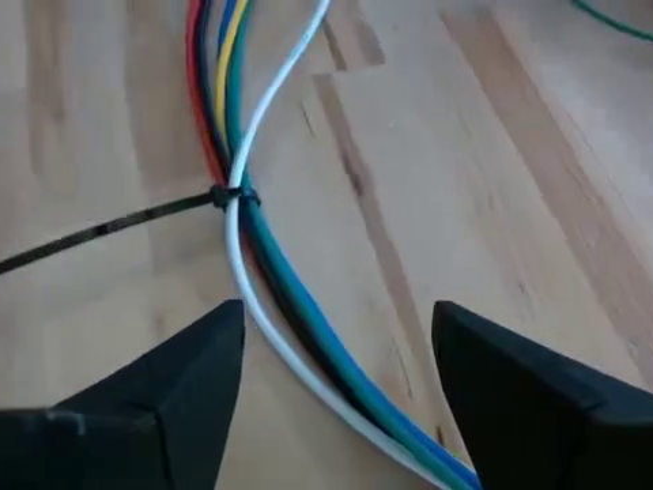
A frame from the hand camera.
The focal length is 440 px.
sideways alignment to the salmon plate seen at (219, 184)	no salmon plate in view
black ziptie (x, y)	(218, 196)
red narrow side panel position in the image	not in frame
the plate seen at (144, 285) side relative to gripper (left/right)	can't see any plate
